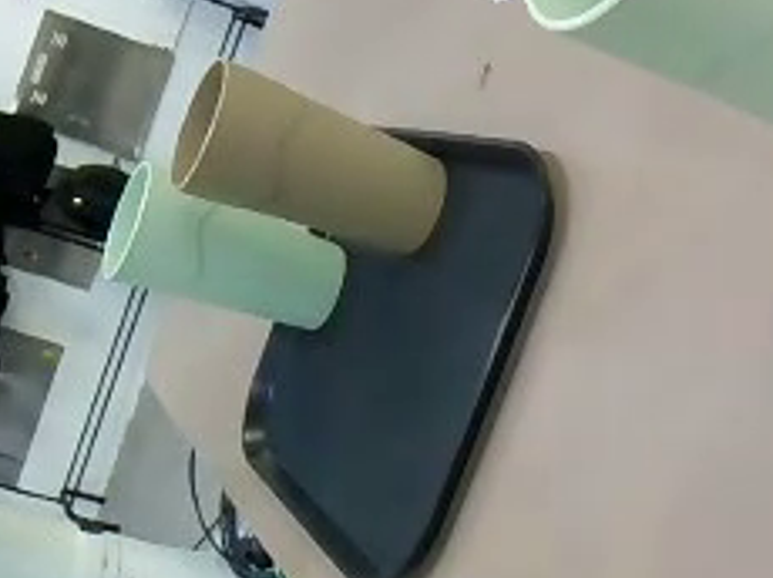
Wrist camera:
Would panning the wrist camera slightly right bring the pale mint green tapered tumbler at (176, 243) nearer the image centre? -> no
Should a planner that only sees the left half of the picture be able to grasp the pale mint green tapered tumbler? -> yes
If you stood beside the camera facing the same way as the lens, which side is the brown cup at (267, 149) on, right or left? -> left
